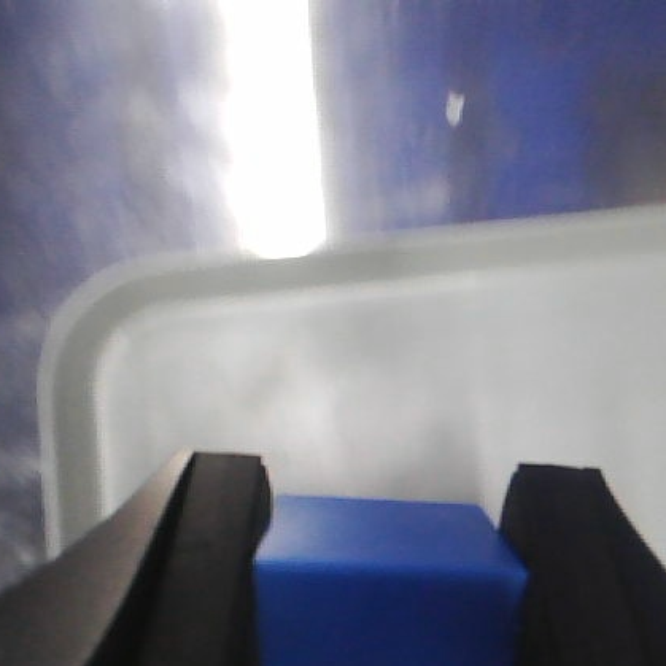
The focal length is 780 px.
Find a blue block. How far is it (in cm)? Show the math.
Pixel: (387, 612)
Edge pixels: (258, 629), (514, 638)
Size in the image = sqrt((514 - 258)^2 + (638 - 629)^2) = 256 px
Physical size ≈ 3.0 cm
Distance from the camera = focal length * physical size / size in the image = 780 * 3.0 / 256 = 9.1 cm
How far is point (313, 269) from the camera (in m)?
0.22
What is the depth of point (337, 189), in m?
0.23
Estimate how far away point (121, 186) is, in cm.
23.3
